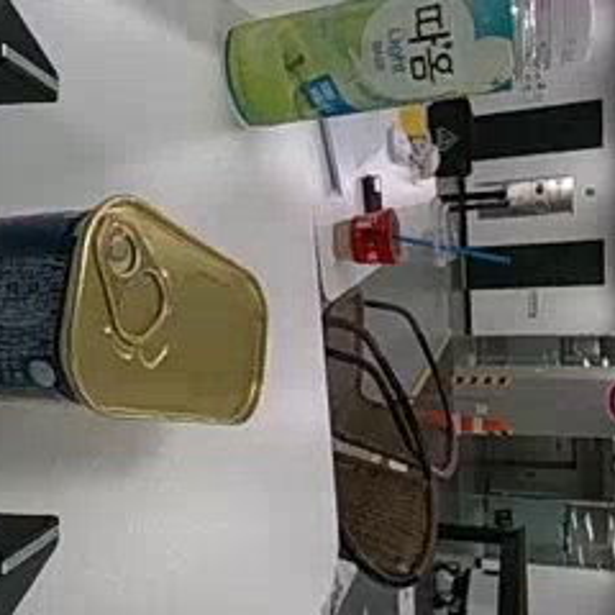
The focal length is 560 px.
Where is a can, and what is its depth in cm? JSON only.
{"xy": [96, 313], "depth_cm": 13.2}
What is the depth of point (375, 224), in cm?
76.9
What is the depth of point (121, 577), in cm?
20.4
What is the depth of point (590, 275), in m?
7.97
